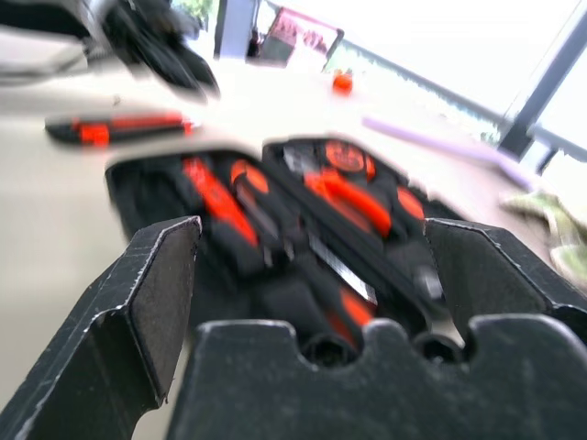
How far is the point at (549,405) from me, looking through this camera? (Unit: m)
About 0.041 m
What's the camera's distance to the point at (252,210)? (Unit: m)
About 0.293 m
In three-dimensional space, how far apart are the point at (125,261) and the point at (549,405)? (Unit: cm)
About 6.8 cm
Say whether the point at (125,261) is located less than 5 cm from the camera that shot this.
Nope
